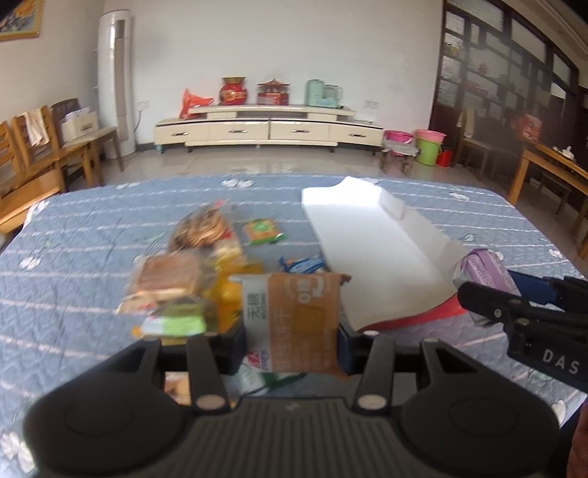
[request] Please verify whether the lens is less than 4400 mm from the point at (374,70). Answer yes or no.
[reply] yes
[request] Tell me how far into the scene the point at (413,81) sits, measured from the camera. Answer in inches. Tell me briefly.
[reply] The point at (413,81) appears at a camera distance of 87.8 in.
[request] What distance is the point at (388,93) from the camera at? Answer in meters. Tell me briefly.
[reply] The point at (388,93) appears at a camera distance of 2.323 m.
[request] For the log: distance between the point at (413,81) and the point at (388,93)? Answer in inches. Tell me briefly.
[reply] Measured point to point, the point at (413,81) and the point at (388,93) are 13.3 in apart.
